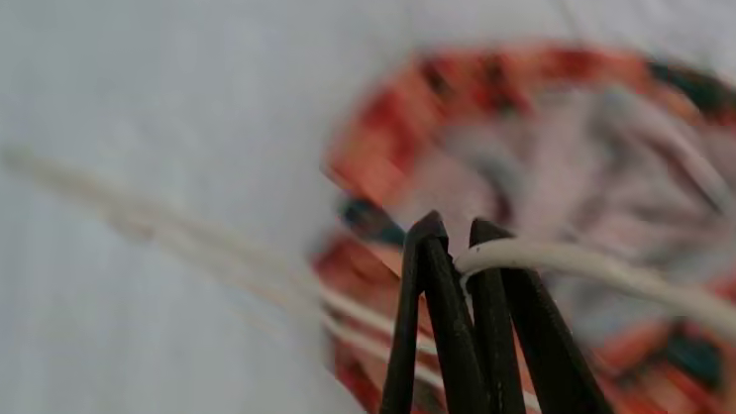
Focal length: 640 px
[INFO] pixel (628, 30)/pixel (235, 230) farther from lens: Pixel (235, 230).
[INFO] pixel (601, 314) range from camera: 39.1 centimeters.
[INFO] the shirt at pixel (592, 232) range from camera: 39.3 centimeters.
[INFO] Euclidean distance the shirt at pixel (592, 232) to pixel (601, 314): 5.3 centimeters.
